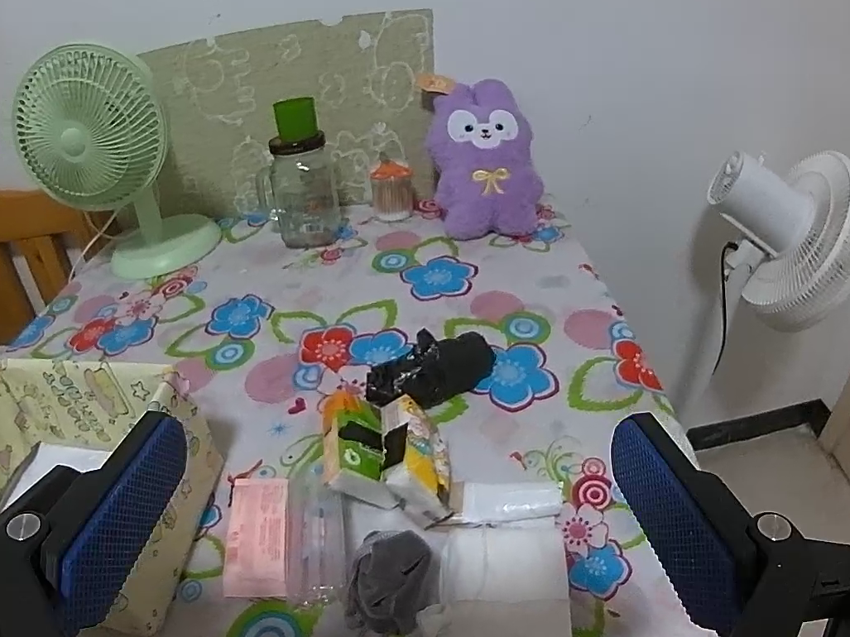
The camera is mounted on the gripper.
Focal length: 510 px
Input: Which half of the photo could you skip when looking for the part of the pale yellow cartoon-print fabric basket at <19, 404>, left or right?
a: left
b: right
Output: b: right
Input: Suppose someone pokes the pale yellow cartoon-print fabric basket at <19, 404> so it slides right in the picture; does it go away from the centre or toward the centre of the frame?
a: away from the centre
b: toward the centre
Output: b: toward the centre
